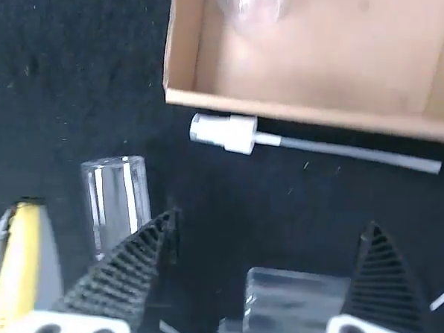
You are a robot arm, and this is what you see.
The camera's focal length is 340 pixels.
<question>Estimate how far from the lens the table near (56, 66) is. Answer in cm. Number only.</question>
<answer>26.2</answer>
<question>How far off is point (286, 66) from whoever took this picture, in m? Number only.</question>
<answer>0.222</answer>
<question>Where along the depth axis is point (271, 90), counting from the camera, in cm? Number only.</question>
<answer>22.6</answer>
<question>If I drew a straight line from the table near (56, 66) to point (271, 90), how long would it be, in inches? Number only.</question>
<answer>6.6</answer>
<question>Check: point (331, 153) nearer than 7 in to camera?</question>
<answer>No</answer>
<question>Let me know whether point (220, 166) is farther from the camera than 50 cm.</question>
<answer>No</answer>
